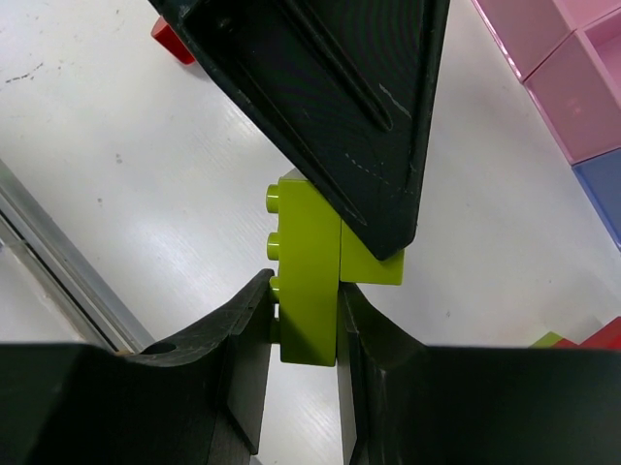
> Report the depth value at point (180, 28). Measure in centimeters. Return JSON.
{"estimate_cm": 8.0}
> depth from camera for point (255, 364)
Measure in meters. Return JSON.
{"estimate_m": 0.101}
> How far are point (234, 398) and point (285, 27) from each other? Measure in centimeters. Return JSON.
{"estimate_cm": 8.2}
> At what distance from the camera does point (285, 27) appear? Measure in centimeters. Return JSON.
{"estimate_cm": 8.7}
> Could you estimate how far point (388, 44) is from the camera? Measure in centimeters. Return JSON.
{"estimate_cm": 8.9}
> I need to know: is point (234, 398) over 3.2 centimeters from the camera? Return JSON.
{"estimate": true}
